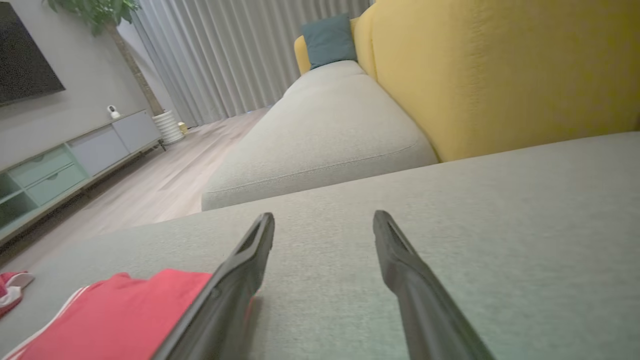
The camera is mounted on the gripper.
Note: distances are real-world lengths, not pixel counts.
(1) Please determine how far apart pixel 358,101 and pixel 87,105 are. A rough figure will do.
Solution: 10 feet
(2) Pixel 182,95 — depth? A rough figure will do.
Solution: 12 feet
(3) Depth reading at pixel 151,100? A rough figure will do.
Solution: 10 feet
